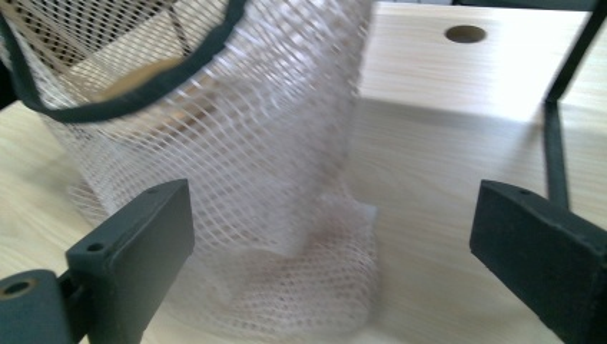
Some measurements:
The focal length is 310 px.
- the spot at <119, 290> z-depth: 2.4 in
- depth of the spot at <570, 261>: 2.5 in
- the spot at <385, 171> range from camera: 10.8 in
- depth order the spot at <259, 132> vs the spot at <488, 285> - farther: The spot at <488, 285>
